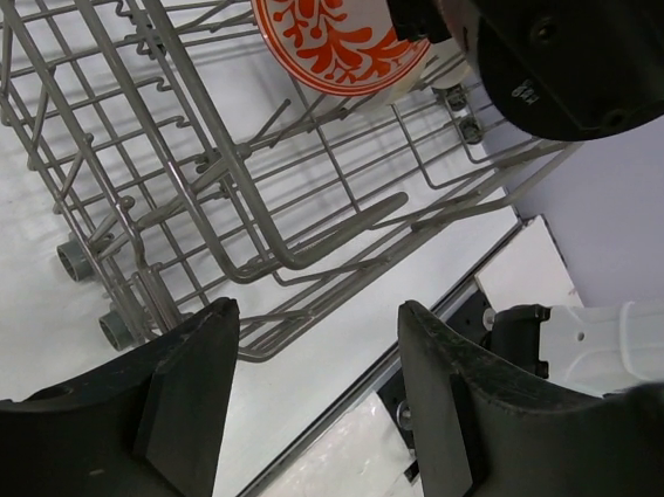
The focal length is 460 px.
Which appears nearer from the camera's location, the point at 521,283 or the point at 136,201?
the point at 136,201

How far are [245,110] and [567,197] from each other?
0.46 metres

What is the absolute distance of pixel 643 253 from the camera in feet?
1.94

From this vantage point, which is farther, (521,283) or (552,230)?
(552,230)

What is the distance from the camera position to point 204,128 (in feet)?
1.23

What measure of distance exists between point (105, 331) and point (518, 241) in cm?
51.4

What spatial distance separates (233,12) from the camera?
415mm

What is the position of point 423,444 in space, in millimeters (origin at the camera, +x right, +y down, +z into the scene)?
(23, 49, 112)

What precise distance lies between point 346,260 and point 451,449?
1.192ft

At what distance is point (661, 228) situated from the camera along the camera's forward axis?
1.846 feet

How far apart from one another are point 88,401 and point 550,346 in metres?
0.35

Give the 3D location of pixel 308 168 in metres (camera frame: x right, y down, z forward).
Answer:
(-0.022, -0.075, 0.434)

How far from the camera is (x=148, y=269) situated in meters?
0.19

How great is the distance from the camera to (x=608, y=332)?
31.2 centimetres

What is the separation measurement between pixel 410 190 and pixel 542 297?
0.872ft

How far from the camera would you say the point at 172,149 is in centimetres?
35.8

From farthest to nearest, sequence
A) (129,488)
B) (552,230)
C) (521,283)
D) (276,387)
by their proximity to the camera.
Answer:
1. (552,230)
2. (521,283)
3. (276,387)
4. (129,488)

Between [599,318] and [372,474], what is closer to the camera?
[599,318]

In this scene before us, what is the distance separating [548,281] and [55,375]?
1.959ft

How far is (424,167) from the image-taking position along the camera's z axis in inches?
20.92

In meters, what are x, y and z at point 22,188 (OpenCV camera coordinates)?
(-0.197, -0.038, 0.293)

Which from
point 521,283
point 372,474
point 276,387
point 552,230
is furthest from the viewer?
point 552,230

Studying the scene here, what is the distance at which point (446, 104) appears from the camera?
0.56 metres
